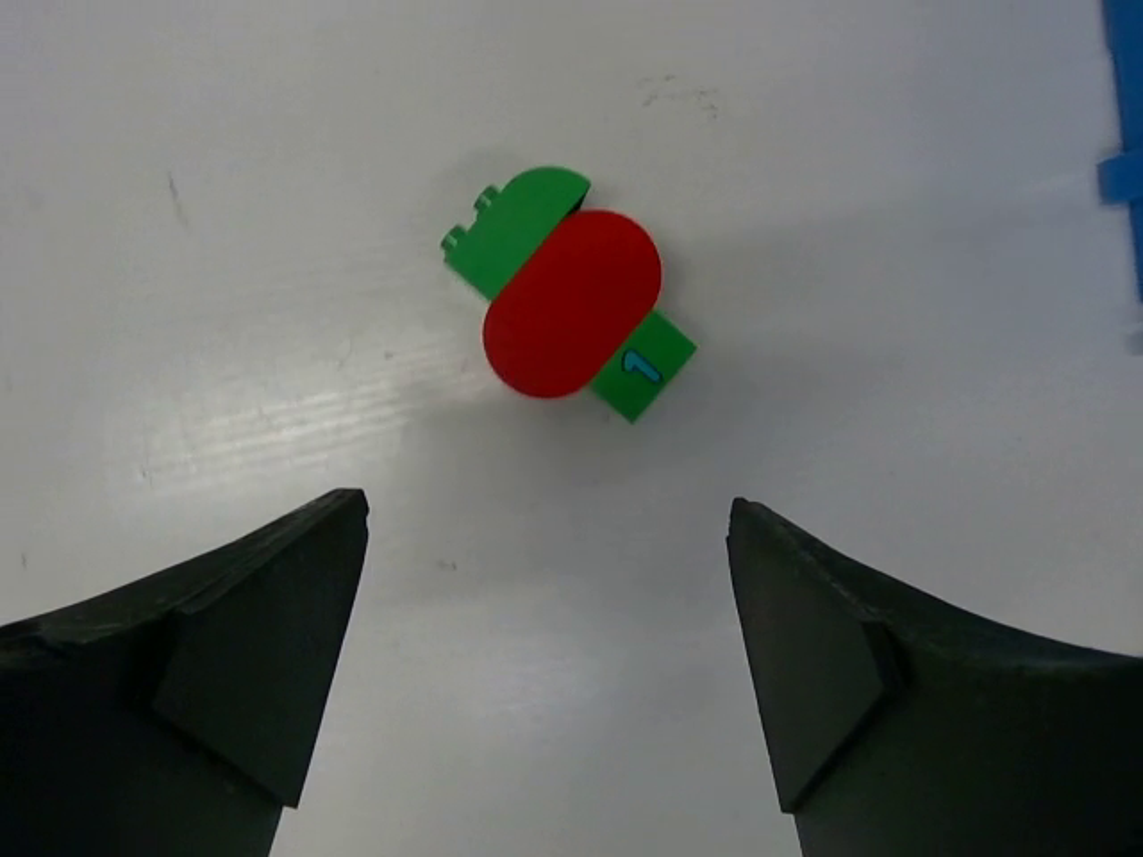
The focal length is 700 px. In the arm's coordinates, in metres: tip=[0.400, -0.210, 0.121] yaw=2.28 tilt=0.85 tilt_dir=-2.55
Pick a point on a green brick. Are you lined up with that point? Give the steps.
Green brick: at (652, 356)
Spot straight below the gripper: (520, 469)
Error right in the picture ≈ 0.039 m
Error up in the picture ≈ 0.038 m
Picture right, in the arm's axes = (cos(yaw), sin(yaw)) = (cos(2.28), sin(2.28)) = (-0.651, 0.759)
Picture up, in the arm's axes = (-sin(yaw), cos(yaw)) = (-0.759, -0.651)
Move = error right * picture right + error up * picture up = 0.039 * (-0.651, 0.759) + 0.038 * (-0.759, -0.651) = (-0.054, 0.005) m
Goal = tip + move = (0.400, -0.210) + (-0.054, 0.005) = (0.346, -0.205) m
Length of the move = sqrt((-0.054)^2 + 0.005^2) = 0.054 m
Lined up (within 0.02 m)? 0.054 >= 0.02, so no
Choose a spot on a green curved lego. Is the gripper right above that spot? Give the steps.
Green curved lego: at (518, 215)
Spot straight below the gripper: (520, 469)
Error right in the picture ≈ -0.003 m
Error up in the picture ≈ 0.080 m
Picture right, in the arm's axes = (cos(yaw), sin(yaw)) = (cos(2.28), sin(2.28)) = (-0.651, 0.759)
Picture up, in the arm's axes = (-sin(yaw), cos(yaw)) = (-0.759, -0.651)
Move = error right * picture right + error up * picture up = -0.003 * (-0.651, 0.759) + 0.080 * (-0.759, -0.651) = (-0.059, -0.054) m
Goal = tip + move = (0.400, -0.210) + (-0.059, -0.054) = (0.341, -0.264) m
Length of the move = sqrt((-0.059)^2 + (-0.054)^2) = 0.080 m
Lined up (within 0.02 m)? 0.080 >= 0.02, so no
